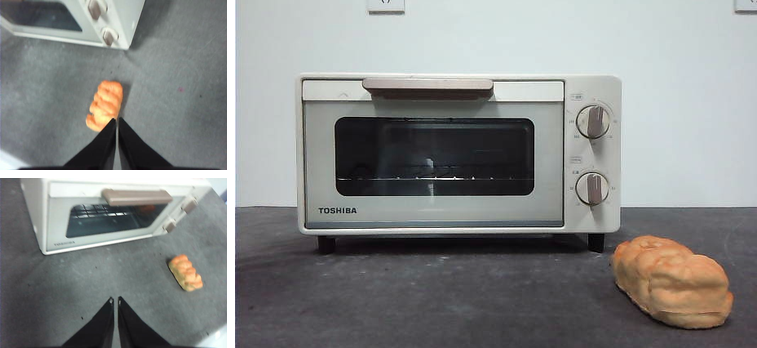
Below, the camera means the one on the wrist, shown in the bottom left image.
> Depth estimate for the handle at (x=136, y=197), please. Measure in metres.
About 0.250 m.
> Measure how far the handle at (x=136, y=197) sits above or below the gripper's centerline in the wrist view. Measure in metres.
0.079 m up.
> How far is the handle at (x=136, y=197) displaced sideways from the gripper fingers? Measure in metres.
0.032 m to the right.
